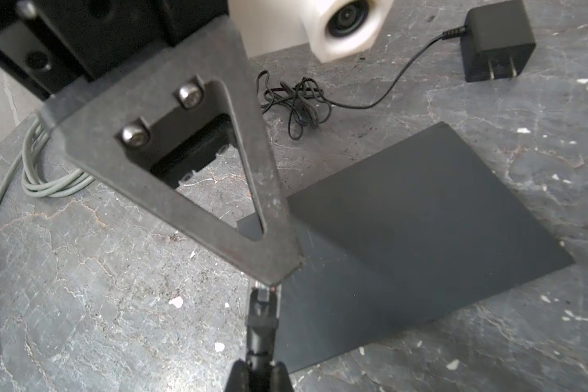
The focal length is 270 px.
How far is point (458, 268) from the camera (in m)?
0.14
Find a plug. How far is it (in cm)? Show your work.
Pixel: (497, 42)
Edges: (491, 4), (503, 77)
Span in the image = sqrt((503 - 491)^2 + (77 - 4)^2) = 74 px
Actual span ≈ 5.4 cm
Distance = focal length * actual span / span in the image = 270 * 5.4 / 74 = 19.7 cm
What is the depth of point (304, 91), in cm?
27.0
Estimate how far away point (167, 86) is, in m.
0.08
